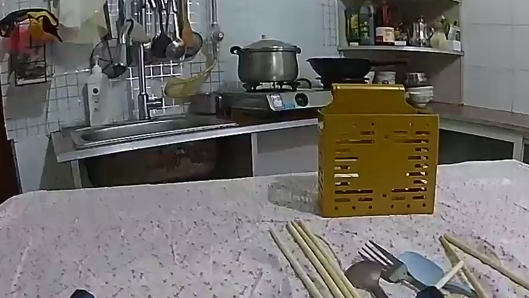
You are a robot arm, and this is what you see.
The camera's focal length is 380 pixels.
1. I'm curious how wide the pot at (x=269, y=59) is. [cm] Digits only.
23.4
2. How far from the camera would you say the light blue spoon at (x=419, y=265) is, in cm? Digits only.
33.2
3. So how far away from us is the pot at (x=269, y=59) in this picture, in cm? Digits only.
142.3
